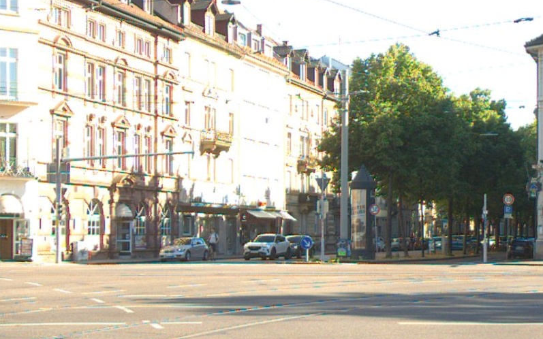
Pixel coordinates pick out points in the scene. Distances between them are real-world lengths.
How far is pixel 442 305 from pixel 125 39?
175 feet

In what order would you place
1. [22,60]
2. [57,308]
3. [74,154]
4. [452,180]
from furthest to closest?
[452,180] → [74,154] → [22,60] → [57,308]

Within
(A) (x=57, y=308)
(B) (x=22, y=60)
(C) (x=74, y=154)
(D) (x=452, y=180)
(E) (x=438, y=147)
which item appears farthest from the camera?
(D) (x=452, y=180)

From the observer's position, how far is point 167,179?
75.2 meters

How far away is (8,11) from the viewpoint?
2348 inches

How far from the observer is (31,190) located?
59.7m

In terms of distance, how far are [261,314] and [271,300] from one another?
312 cm

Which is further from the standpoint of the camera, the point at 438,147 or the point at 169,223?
the point at 169,223

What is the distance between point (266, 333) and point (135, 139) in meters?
57.9

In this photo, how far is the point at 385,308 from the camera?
63.2 ft

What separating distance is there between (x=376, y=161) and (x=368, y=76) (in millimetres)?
5218

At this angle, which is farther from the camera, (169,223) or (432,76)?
(169,223)

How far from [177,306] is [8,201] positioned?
134 ft

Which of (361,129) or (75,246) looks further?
(361,129)

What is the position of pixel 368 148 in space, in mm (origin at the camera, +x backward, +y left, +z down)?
(-68539, -6046, -1281)

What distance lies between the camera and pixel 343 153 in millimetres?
61705

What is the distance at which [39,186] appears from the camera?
60.1m

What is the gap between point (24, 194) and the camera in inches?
2344

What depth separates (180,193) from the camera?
77.2m

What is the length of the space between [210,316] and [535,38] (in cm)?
4586

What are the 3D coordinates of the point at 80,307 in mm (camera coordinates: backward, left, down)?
(-19237, 3289, 2283)

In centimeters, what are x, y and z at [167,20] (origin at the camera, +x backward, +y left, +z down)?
(-7797, 721, -987)

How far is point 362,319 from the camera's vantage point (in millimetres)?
16976
